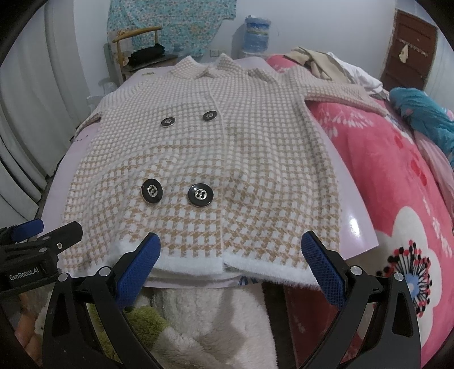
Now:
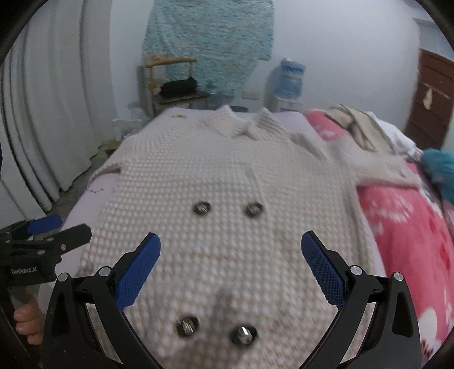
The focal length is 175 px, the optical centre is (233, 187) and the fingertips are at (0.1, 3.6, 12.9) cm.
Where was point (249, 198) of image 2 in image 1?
[206, 110]
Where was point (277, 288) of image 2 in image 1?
[230, 162]
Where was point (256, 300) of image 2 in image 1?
[210, 165]
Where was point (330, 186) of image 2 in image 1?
[279, 99]
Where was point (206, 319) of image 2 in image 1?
[168, 187]
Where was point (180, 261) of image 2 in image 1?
[150, 154]
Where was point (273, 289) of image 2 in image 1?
[226, 161]
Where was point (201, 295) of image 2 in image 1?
[165, 169]
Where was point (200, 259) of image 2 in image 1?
[166, 149]
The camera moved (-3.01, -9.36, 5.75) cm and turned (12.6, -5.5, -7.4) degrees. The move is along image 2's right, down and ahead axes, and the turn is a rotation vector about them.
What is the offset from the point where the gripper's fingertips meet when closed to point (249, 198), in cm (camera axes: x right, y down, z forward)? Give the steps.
In image 1: (206, 110)
Lens distortion: too large to triangulate
Depth by eye ~ 26.8 cm
Right of the camera ~ 2.6 cm
Down from the camera ~ 1.7 cm
From the fingertips = (right, down, depth) - fingertips = (2.6, 1.7, 26.8) - (0.1, 3.6, 12.9) = (2.5, -1.9, 13.9) cm
If I closed now, would that point be between the fingertips? no
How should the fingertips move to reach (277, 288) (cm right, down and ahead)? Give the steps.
In image 1: (230, 162)
Lens distortion: too large to triangulate
Depth by eye ~ 15.9 cm
Right of the camera ~ 4.7 cm
Down from the camera ~ 10.8 cm
From the fingertips = (right, down, depth) - fingertips = (4.7, 10.8, 15.9) - (0.1, 3.6, 12.9) = (4.6, 7.2, 3.0) cm
If I closed now, would that point be between the fingertips? no
